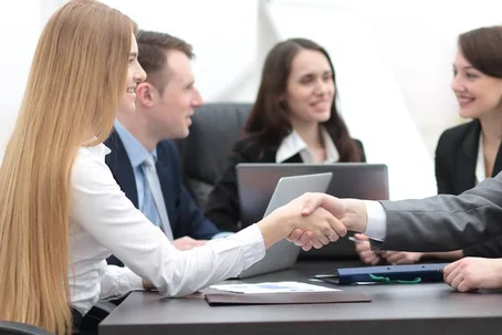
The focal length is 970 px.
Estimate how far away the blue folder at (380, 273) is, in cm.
226.4
